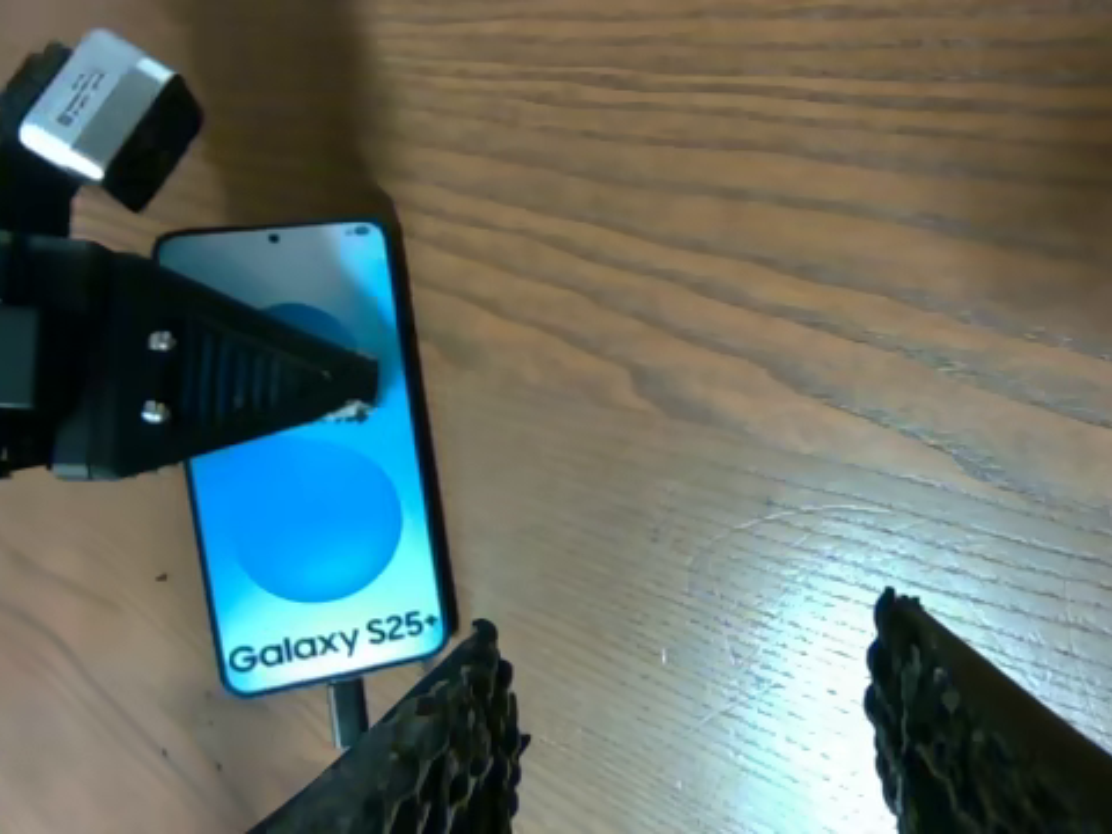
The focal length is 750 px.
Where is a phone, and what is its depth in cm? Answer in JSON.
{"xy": [316, 506], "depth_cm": 26.1}
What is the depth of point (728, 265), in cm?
19.9
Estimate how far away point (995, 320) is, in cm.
16.7
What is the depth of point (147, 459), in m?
0.217
